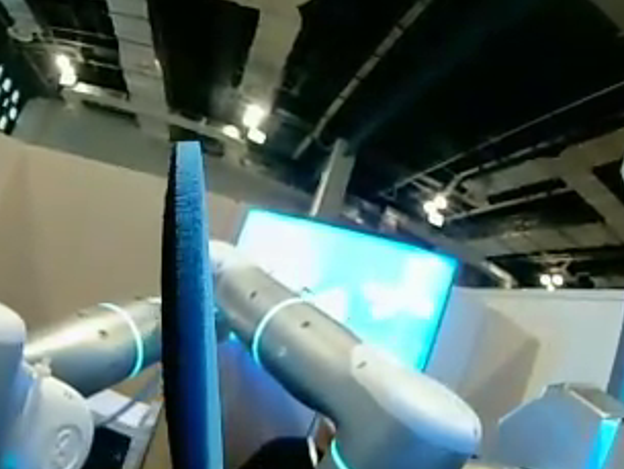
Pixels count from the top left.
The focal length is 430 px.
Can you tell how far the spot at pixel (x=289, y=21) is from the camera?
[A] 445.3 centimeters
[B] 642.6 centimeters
[A] 445.3 centimeters

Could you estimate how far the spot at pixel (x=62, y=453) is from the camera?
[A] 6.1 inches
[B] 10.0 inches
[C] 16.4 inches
[B] 10.0 inches

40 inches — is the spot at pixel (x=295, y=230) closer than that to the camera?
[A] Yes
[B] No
[B] No

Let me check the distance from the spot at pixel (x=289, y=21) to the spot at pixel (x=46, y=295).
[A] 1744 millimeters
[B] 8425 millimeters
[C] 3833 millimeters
[C] 3833 millimeters

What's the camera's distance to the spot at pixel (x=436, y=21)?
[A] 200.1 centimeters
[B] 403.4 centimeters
[B] 403.4 centimeters

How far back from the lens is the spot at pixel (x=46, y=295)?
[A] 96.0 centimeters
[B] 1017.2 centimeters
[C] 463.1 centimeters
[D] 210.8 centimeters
[D] 210.8 centimeters

